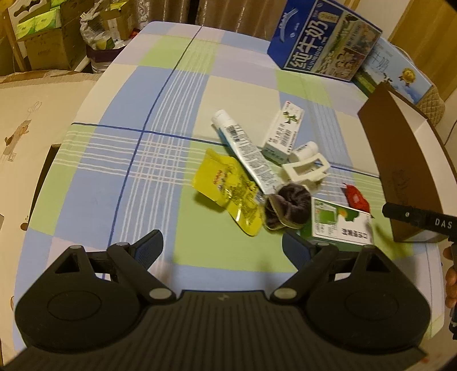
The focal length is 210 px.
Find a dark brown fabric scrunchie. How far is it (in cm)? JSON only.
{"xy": [288, 211], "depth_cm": 23.0}
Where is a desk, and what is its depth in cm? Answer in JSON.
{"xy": [120, 177], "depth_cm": 24.5}
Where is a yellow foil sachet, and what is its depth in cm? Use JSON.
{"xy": [228, 190], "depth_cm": 24.5}
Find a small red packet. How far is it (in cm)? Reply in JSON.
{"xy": [356, 198], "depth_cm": 28.6}
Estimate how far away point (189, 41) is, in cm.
44.6
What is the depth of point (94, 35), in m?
0.684
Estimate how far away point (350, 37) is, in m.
0.381
